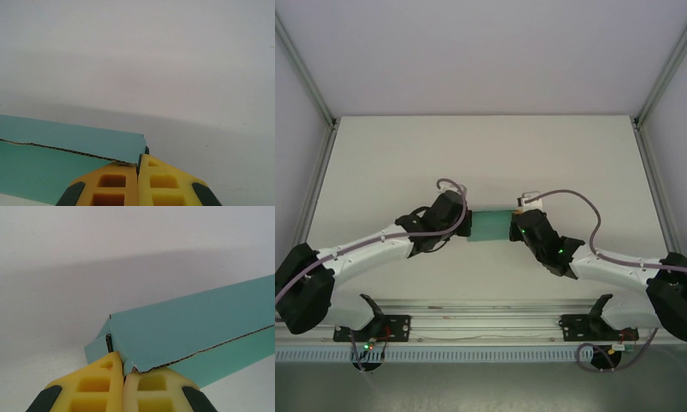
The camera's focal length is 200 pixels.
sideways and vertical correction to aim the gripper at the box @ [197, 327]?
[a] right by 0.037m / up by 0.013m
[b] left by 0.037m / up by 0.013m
a
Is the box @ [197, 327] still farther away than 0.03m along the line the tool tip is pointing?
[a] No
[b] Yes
a
